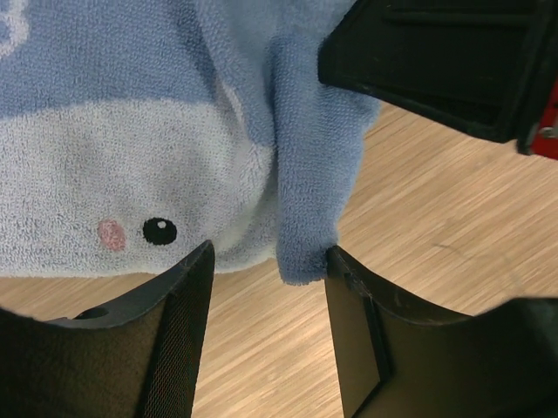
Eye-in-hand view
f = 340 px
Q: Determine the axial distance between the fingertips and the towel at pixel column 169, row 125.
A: approximately 2.9 centimeters
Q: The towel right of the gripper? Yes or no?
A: no
